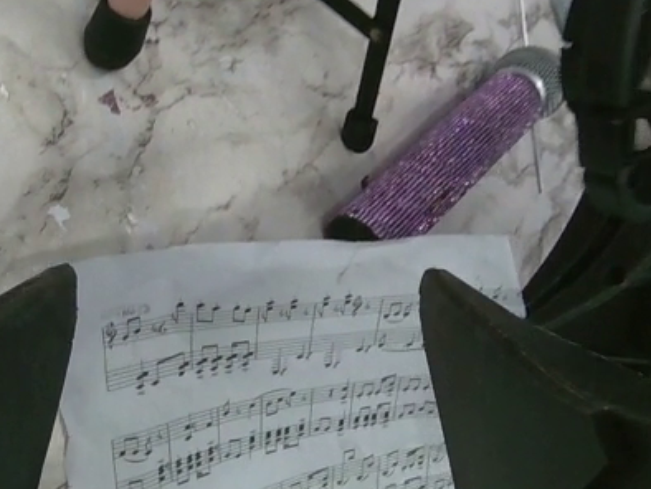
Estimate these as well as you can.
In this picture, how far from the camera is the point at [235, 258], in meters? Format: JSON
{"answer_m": 0.251}
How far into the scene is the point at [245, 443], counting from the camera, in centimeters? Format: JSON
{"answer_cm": 26.8}
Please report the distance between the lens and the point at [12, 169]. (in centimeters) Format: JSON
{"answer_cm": 20.0}
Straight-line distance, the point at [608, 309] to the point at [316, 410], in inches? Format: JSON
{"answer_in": 5.1}
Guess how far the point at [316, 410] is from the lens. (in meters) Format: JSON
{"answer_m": 0.287}
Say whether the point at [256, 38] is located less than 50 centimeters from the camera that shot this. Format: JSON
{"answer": true}
